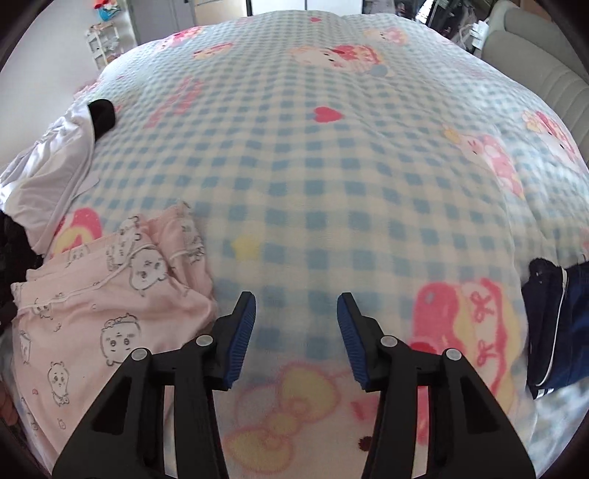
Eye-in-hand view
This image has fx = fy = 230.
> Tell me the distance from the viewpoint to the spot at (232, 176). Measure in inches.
7.3
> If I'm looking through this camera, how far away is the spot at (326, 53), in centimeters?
36.1
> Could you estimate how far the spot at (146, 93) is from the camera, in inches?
12.9
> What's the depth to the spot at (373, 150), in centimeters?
19.4
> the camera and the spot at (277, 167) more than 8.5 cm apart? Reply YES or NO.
YES.
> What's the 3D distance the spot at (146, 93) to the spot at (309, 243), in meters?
0.483
